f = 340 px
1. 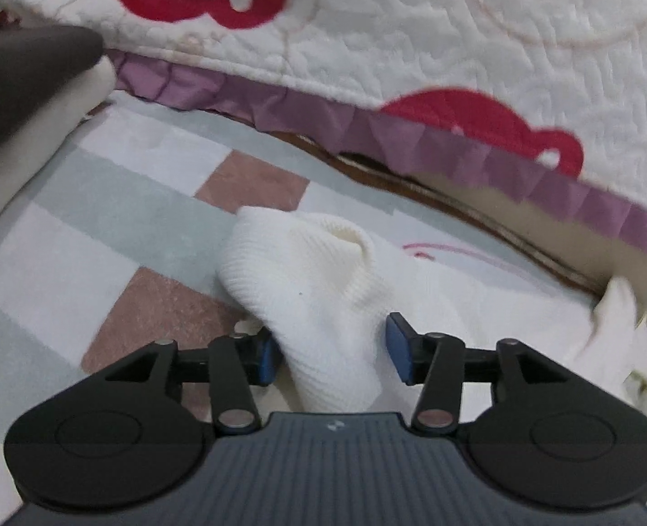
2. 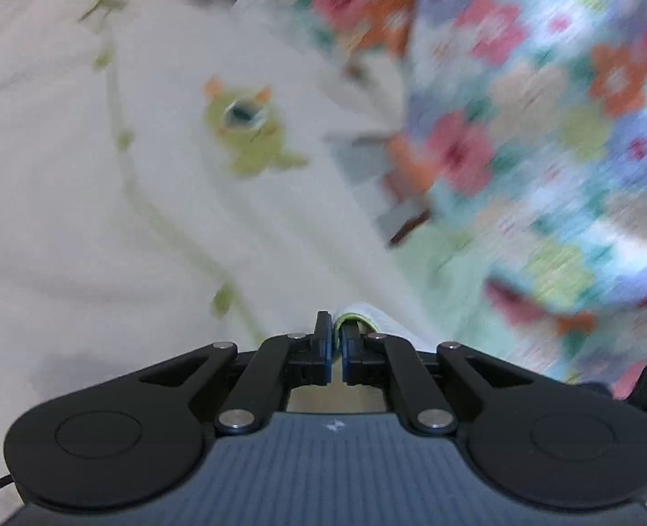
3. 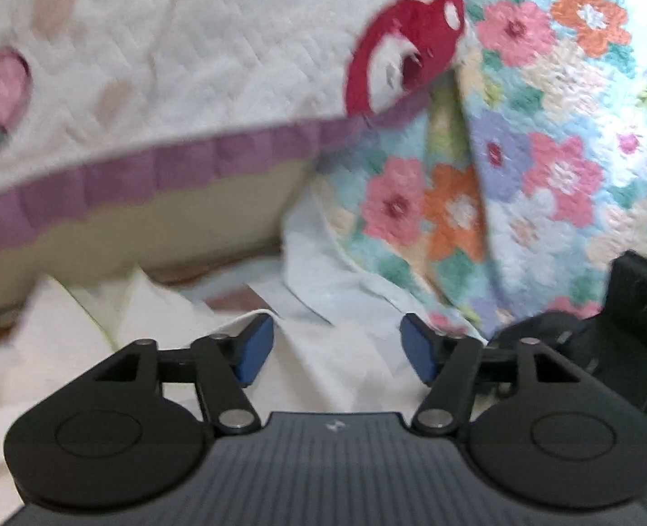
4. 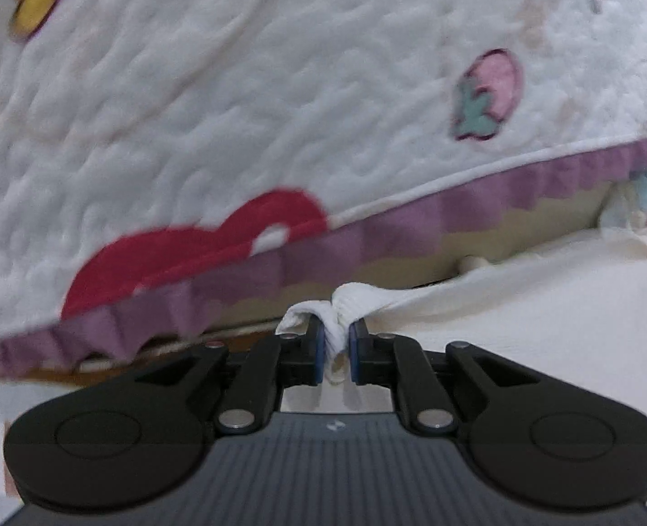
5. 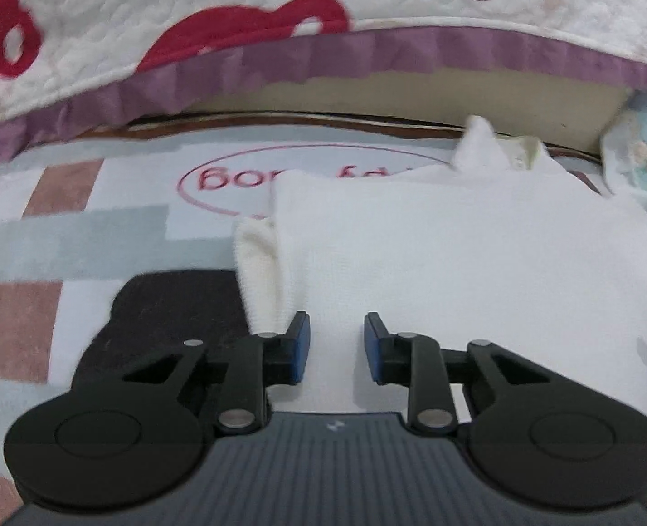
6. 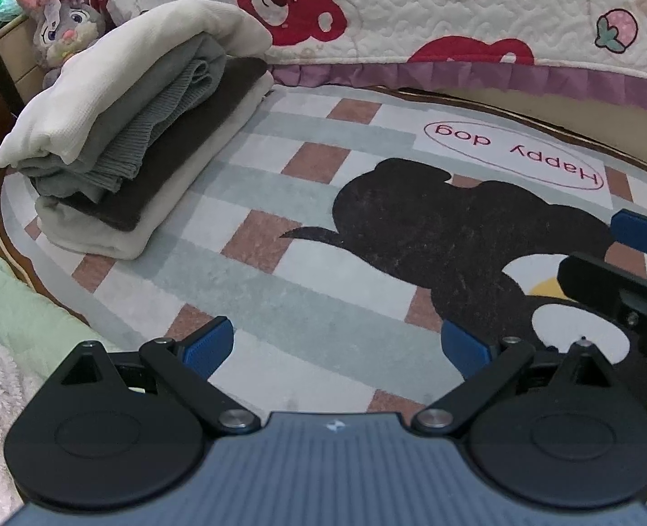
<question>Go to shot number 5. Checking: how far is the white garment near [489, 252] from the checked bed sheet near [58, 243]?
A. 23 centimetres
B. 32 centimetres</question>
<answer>B.</answer>
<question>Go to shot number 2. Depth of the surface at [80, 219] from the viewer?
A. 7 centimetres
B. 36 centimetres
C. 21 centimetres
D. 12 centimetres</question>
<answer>C.</answer>
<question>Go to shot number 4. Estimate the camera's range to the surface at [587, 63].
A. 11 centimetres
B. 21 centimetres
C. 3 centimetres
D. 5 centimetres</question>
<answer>B.</answer>
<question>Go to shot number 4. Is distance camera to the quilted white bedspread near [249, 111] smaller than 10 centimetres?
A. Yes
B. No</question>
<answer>B.</answer>
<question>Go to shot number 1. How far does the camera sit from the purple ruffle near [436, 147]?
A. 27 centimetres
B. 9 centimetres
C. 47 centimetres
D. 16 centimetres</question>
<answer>A.</answer>
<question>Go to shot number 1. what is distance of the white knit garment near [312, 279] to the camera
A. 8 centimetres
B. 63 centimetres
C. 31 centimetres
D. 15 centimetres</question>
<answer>D.</answer>
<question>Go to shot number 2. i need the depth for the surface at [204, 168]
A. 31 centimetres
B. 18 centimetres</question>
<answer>A.</answer>
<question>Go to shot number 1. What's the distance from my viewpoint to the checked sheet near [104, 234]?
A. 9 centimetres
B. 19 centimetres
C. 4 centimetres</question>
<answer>B.</answer>
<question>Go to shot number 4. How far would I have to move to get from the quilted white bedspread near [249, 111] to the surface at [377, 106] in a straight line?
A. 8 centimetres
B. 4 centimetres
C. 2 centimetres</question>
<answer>A.</answer>
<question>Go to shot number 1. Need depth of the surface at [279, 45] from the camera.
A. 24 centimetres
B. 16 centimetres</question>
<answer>A.</answer>
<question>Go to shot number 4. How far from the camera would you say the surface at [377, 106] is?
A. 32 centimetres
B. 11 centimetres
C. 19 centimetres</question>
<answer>C.</answer>
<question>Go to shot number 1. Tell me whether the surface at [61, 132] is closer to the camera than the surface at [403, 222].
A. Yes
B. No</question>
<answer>A.</answer>
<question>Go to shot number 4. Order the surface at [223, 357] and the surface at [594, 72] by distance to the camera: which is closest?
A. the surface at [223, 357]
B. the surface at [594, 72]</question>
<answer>A.</answer>
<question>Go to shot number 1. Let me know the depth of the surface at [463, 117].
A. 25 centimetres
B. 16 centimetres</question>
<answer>A.</answer>
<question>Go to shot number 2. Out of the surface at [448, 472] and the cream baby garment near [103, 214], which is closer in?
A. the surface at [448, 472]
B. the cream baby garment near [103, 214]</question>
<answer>A.</answer>
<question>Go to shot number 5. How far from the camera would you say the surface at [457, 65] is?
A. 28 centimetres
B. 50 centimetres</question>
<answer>A.</answer>
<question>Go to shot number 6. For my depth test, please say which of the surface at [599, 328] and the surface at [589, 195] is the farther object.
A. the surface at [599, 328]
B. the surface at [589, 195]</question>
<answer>B.</answer>
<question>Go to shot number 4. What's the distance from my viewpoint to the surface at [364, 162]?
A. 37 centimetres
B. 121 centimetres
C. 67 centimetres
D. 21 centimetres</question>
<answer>D.</answer>
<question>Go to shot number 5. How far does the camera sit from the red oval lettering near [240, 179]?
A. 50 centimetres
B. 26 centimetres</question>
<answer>B.</answer>
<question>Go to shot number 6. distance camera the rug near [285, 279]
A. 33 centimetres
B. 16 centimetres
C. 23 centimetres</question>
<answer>A.</answer>
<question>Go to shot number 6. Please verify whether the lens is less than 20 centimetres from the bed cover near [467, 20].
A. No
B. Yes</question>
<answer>A.</answer>
